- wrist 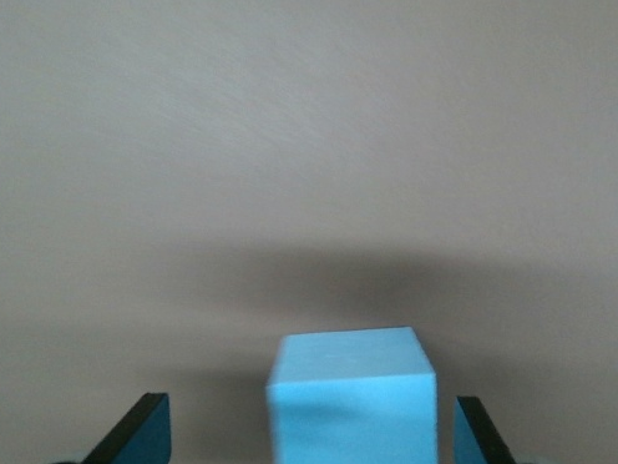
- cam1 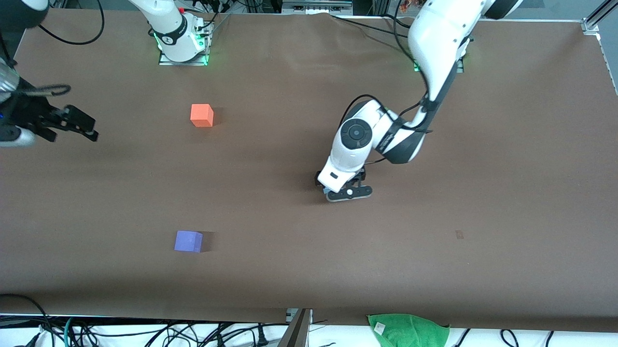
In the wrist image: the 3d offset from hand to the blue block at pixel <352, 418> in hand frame 1.3 centimetres to the right, then 0.4 centimetres down, then 0.1 centimetres back
